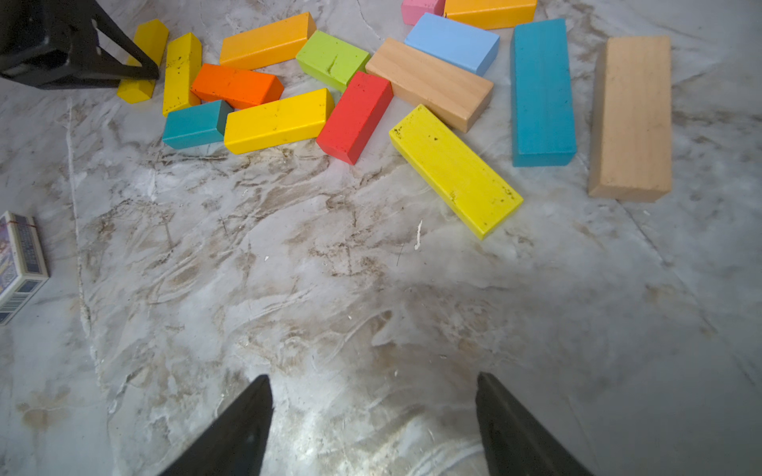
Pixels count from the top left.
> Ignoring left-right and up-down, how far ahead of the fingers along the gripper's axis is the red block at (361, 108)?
about 14.5 cm
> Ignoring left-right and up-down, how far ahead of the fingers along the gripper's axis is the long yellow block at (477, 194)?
about 8.5 cm
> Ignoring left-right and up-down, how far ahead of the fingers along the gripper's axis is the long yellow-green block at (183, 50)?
about 25.0 cm
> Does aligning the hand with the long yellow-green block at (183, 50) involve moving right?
nope
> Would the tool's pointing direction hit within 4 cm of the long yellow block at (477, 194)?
nope
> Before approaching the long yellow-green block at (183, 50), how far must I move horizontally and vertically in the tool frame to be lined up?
19.3 cm left, then 12.4 cm up
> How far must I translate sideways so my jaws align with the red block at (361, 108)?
1.2 cm left
